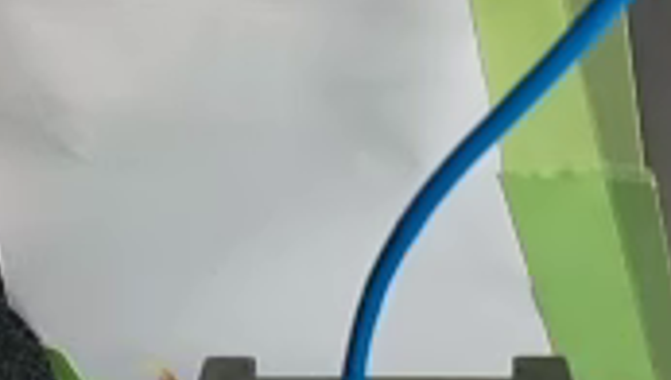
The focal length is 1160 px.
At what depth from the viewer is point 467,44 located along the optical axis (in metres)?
0.304

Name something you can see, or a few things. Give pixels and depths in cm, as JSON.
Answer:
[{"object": "white sheet", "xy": [176, 71], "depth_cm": 37.1}, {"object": "green tape", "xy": [575, 234], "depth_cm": 33.1}]

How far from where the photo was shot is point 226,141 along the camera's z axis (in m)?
0.378

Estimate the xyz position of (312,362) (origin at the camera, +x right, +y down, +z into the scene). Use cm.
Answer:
(-0.9, 6.4, 43.2)

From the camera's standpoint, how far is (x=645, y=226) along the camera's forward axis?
1.047ft

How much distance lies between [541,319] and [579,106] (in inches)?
3.43

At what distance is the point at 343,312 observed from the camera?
403 mm

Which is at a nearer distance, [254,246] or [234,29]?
[234,29]

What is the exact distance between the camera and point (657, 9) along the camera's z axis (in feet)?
0.901

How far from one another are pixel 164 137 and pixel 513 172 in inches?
5.07

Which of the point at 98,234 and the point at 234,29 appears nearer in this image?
the point at 234,29

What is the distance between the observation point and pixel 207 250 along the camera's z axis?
42.0cm

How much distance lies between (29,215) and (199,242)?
0.094 m

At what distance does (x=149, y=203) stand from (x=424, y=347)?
0.369 ft

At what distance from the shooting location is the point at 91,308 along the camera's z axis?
0.485m

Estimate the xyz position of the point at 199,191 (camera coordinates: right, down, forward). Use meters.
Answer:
(-0.047, 0.001, 0.402)

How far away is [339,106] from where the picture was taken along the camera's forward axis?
0.341m

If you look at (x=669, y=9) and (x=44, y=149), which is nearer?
(x=669, y=9)
